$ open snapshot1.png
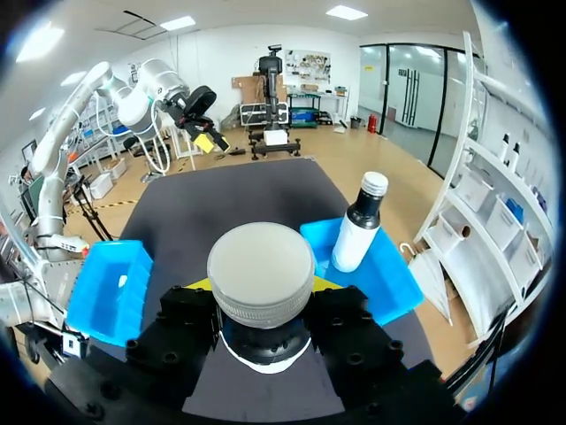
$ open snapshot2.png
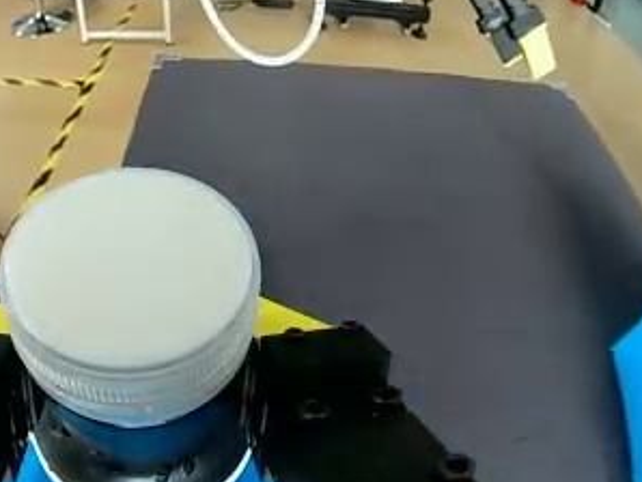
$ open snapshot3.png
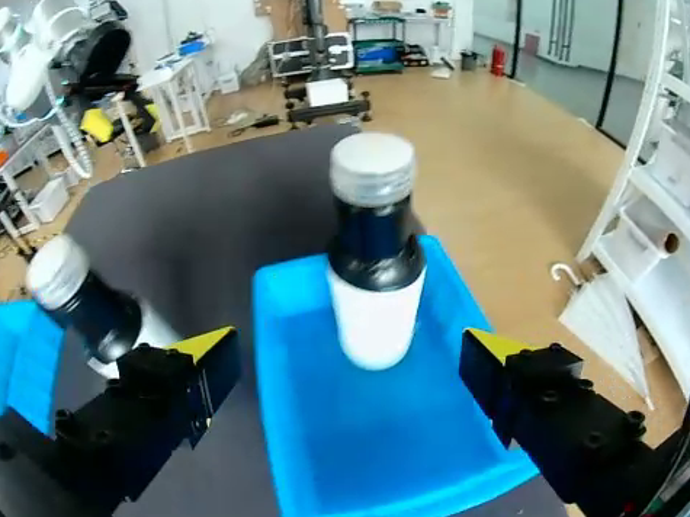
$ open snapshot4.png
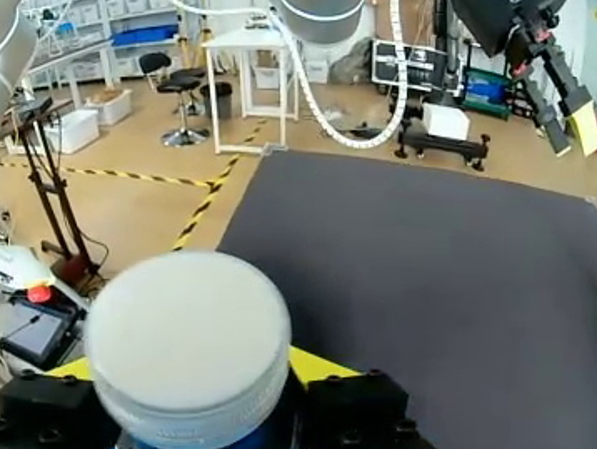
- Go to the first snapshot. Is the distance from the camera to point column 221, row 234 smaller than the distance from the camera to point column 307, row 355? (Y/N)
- N
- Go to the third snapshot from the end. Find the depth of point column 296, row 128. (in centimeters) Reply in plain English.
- The range from the camera to point column 296, row 128 is 50.0 cm.
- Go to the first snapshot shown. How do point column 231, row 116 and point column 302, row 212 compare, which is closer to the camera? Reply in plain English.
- Of point column 231, row 116 and point column 302, row 212, the camera is closer to point column 302, row 212.
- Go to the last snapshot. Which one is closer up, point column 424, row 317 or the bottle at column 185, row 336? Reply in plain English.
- Looking at point column 424, row 317 and the bottle at column 185, row 336, the camera sits closer to the bottle at column 185, row 336.
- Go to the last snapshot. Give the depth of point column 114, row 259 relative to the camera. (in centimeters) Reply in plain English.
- The camera is separated from point column 114, row 259 by 137.4 cm.
